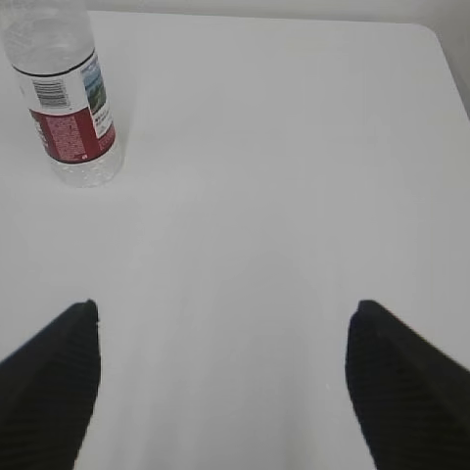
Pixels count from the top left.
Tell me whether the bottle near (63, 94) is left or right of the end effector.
Left.
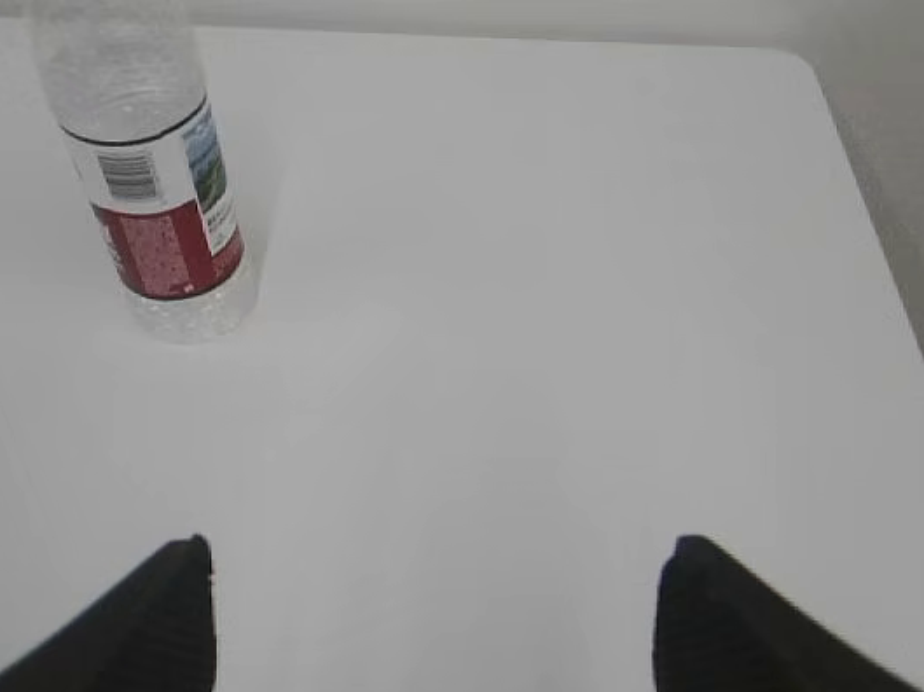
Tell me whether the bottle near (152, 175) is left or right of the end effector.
Left.
